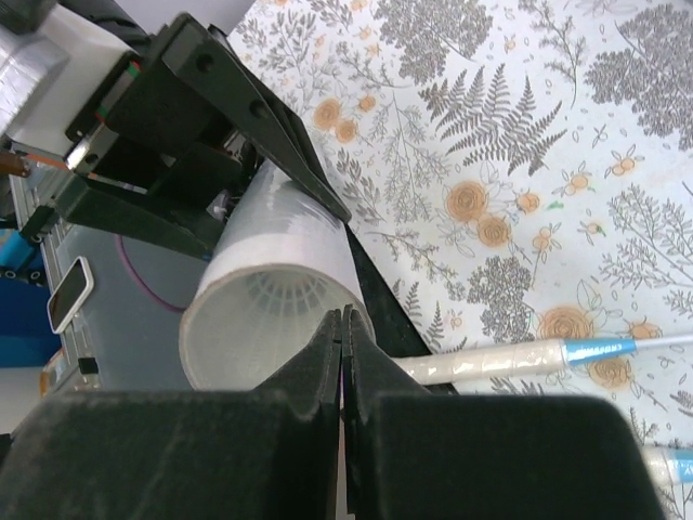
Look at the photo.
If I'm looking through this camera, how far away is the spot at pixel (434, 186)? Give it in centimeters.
About 43.2 centimeters.
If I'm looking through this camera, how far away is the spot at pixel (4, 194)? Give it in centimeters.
About 114.8 centimeters.
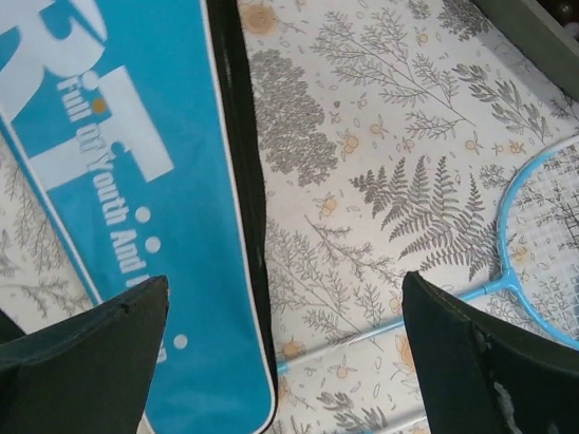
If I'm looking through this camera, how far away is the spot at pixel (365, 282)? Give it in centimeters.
About 36.8 centimeters.
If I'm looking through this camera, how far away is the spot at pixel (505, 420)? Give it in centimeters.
About 7.7 centimeters.
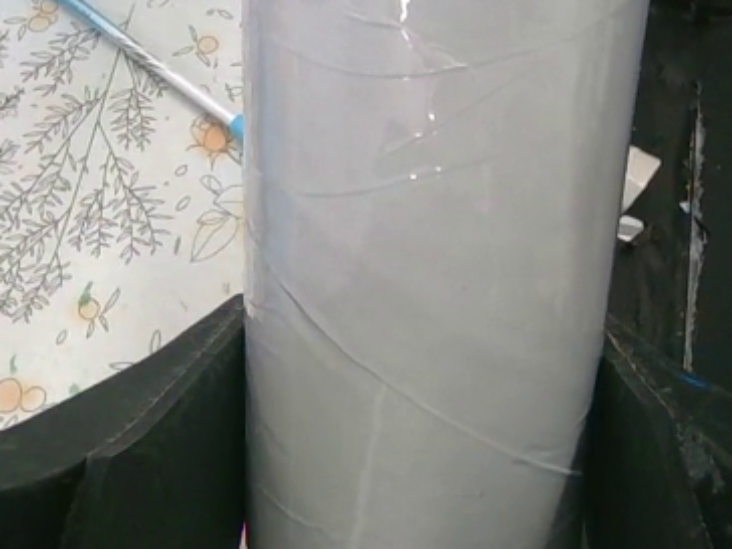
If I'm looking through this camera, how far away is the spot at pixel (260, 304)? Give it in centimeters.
About 11.1 centimeters.
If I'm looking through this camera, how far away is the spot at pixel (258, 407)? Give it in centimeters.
About 11.6 centimeters.
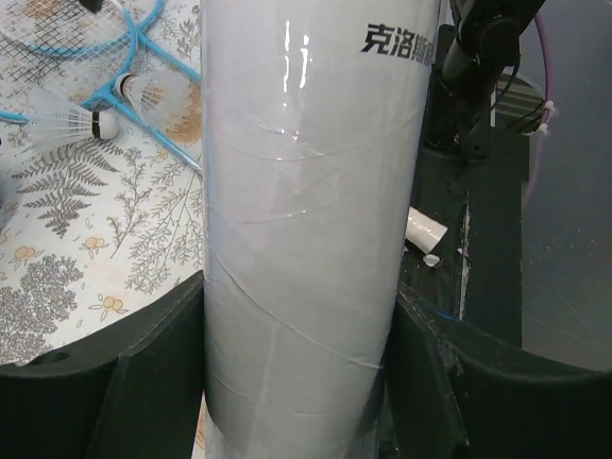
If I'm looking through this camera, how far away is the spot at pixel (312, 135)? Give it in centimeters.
About 8.6 centimeters.
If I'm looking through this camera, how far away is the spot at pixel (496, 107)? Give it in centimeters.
About 48.7 centimeters.
